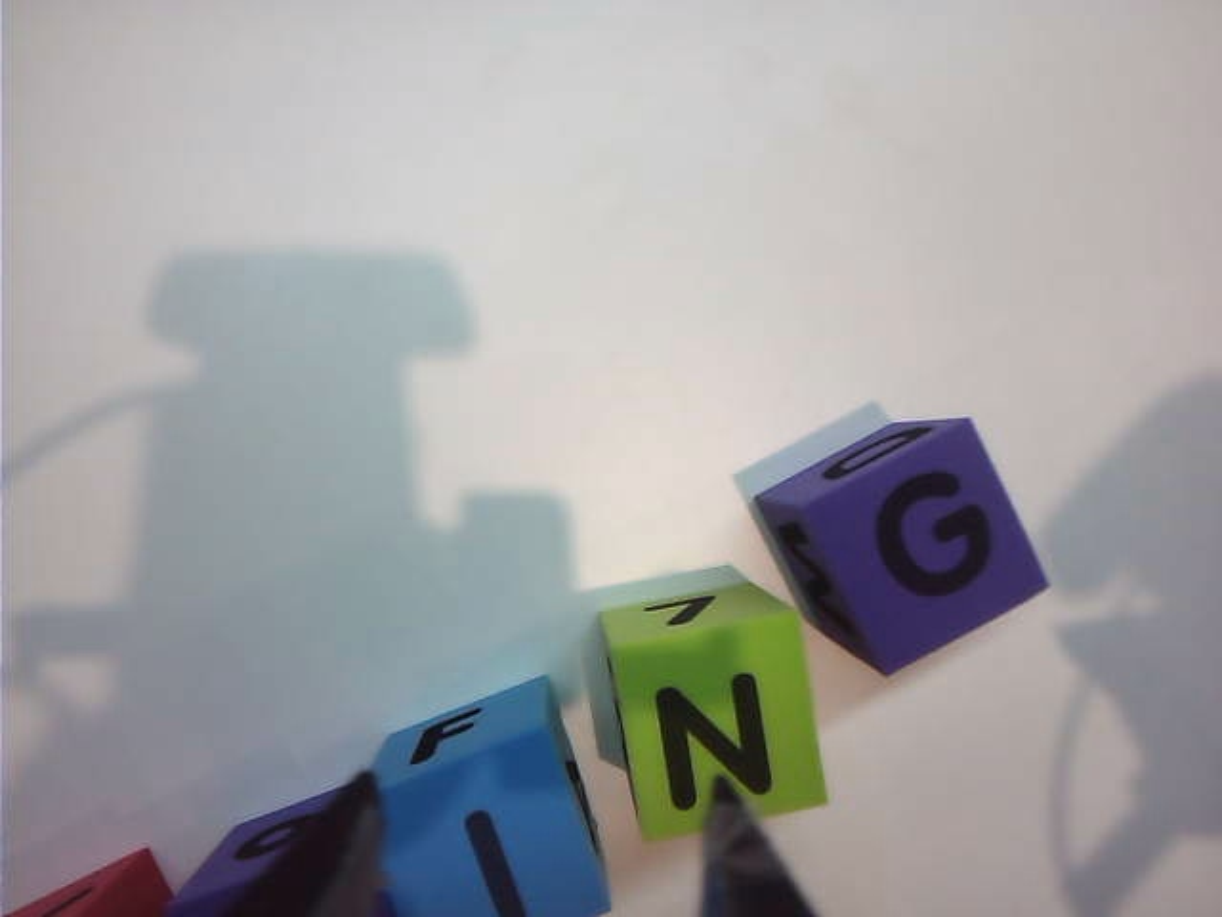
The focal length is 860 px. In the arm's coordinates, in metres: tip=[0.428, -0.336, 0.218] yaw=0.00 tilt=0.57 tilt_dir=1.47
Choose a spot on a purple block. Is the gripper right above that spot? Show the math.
Purple block: pixel (902, 545)
Where the gripper would land: (559, 617)
Gap right in the picture ≈ 0.089 m
Gap up in the picture ≈ 0.026 m
Picture right, in the arm's axes = (cos(yaw), sin(yaw)) = (cos(0.00), sin(0.00)) = (1.000, 0.000)
Picture up, in the arm's axes = (-sin(yaw), cos(yaw)) = (0.000, 1.000)
Move = gap right × picture right + gap up × picture up = 0.089 × (1.000, 0.000) + 0.026 × (0.000, 1.000) = (0.089, 0.026) m
New position = tip + move = (0.428, -0.336) + (0.089, 0.026) = (0.517, -0.310) m
Length of the move = √(0.089² + 0.026²) = 0.093 m
Lined up (within 0.02 m)? 0.093 ≥ 0.02, so no
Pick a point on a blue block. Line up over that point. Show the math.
Blue block: pixel (489, 826)
Where the gripper would land: (559, 617)
Gap right in the picture ≈ -0.015 m
Gap up in the picture ≈ -0.046 m
Picture right, in the arm's axes = (cos(yaw), sin(yaw)) = (cos(0.00), sin(0.00)) = (1.000, 0.000)
Picture up, in the arm's axes = (-sin(yaw), cos(yaw)) = (0.000, 1.000)
Move = gap right × picture right + gap up × picture up = -0.015 × (1.000, 0.000) + (-0.046) × (0.000, 1.000) = (-0.015, -0.046) m
New position = tip + move = (0.428, -0.336) + (-0.015, -0.046) = (0.413, -0.382) m
Length of the move = √((-0.015)² + (-0.046)²) = 0.048 m
Lined up before moving (within 0.02 m)? 0.048 ≥ 0.02, so no
